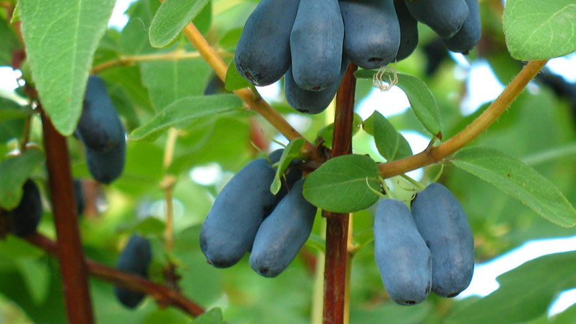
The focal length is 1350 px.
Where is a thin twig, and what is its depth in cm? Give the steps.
Location: (124, 278)
Edge pixels: (25, 236), (203, 314)
Size in pixels = √((203 - 25)² + (314 - 236)²) = 194 px
True size ≈ 5.2 cm
Distance = focal length · true size / size in pixels = 1350 · 5.2 / 194 = 36.2 cm
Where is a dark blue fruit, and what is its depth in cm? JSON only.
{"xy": [270, 32], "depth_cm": 26.4}
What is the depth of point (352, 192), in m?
0.272
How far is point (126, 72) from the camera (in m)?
0.382
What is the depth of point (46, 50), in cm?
22.7
